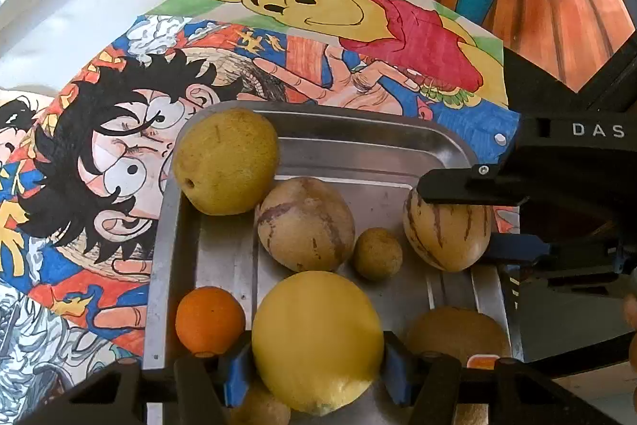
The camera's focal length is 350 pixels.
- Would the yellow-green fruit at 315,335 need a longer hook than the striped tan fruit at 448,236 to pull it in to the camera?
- no
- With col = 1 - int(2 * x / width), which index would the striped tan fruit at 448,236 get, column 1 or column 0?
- column 0
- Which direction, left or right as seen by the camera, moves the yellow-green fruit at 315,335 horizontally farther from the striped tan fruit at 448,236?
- left
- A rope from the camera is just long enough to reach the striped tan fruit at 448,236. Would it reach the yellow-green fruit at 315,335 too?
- yes
